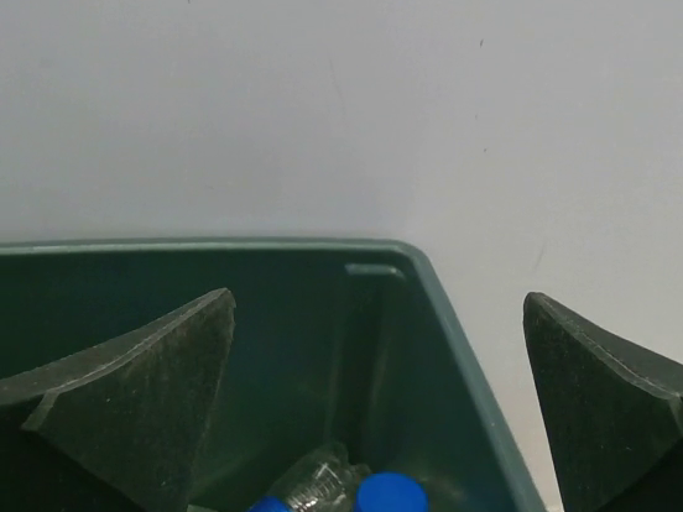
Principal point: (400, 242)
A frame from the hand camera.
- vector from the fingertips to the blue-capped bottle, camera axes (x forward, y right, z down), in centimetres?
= (5.6, 0.3, 9.3)
